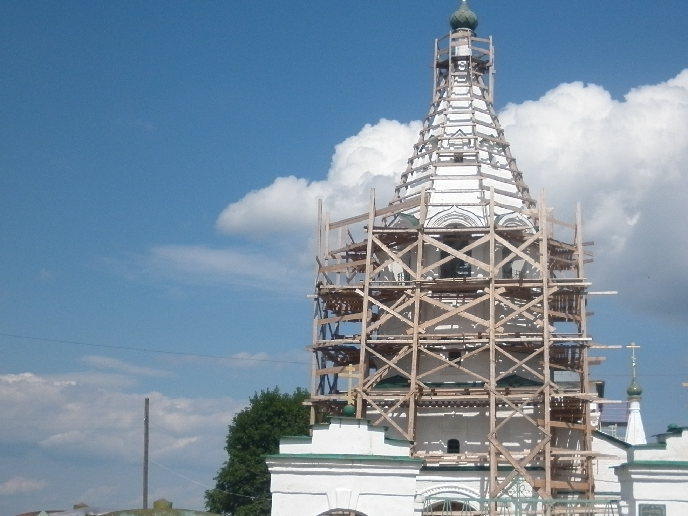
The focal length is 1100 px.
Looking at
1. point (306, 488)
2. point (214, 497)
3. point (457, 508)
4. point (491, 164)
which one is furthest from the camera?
point (214, 497)

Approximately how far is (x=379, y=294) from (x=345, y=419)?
1532cm

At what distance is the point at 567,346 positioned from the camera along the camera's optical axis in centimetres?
2778

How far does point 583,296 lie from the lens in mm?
27399

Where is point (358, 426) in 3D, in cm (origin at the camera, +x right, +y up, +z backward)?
(17, -189, -1235)

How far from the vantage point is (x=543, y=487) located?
24227mm

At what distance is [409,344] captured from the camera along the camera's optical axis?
26.4 metres

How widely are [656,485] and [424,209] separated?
1660 centimetres

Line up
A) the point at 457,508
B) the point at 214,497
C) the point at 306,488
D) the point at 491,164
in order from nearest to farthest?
the point at 306,488 → the point at 457,508 → the point at 491,164 → the point at 214,497

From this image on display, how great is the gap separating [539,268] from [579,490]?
5707 mm

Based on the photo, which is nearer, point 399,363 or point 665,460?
point 665,460

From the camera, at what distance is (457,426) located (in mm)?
26311

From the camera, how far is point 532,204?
1157 inches

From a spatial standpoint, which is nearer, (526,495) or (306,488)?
(306,488)

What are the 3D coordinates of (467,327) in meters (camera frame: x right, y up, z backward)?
(3.08, -1.73, -27.23)

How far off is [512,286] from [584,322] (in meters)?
2.14

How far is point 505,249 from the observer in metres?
28.2

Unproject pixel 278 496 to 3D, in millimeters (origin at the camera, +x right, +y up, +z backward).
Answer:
(-720, -2625, -12084)

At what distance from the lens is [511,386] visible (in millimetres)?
26390

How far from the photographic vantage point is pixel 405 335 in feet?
88.7

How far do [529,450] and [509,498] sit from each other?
11.0 m

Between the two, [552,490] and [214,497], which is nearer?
[552,490]

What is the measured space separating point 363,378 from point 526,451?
4.24 metres
